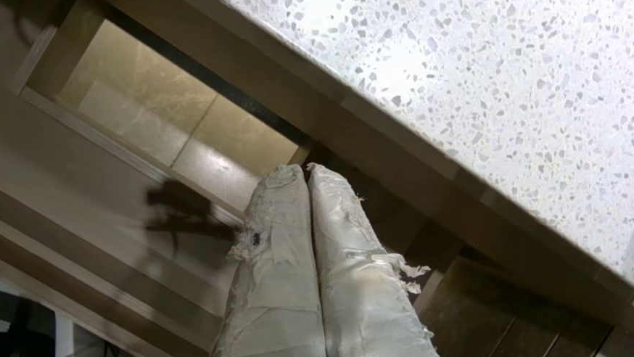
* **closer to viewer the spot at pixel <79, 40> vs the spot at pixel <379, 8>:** The spot at pixel <379, 8>.
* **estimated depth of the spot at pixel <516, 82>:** 251 mm.
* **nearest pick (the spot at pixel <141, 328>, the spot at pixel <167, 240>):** The spot at pixel <141, 328>.
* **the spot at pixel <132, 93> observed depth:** 960 mm.
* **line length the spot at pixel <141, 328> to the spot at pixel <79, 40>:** 430 mm.
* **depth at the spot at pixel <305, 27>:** 223 mm.
